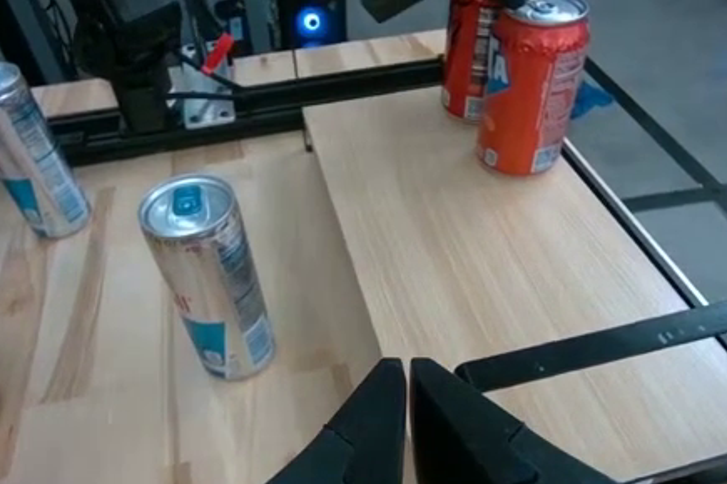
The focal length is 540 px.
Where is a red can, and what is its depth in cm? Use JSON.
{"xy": [540, 39], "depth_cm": 35.0}
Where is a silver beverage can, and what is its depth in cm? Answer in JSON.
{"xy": [188, 214], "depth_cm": 28.2}
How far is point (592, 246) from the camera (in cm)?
37.7
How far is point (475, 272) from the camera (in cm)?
36.6
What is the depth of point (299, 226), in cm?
47.2
